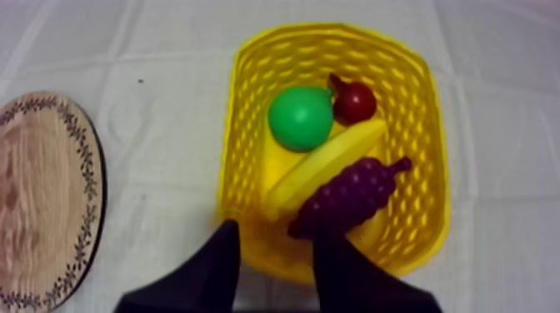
Q: I want to know how far the banana at column 326, row 171 is from point column 271, row 212. If something is missing from the image, reply unknown.
A: 6.5 cm
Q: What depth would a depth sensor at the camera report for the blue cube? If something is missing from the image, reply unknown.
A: unknown
Q: At which pixel can you see a yellow basket, and how far away, in cm? If something is missing from the image, reply unknown.
A: column 421, row 158, 28.2 cm
Q: Locate the small red fruit with one point. If something is missing from the image, reply unknown.
A: column 353, row 101
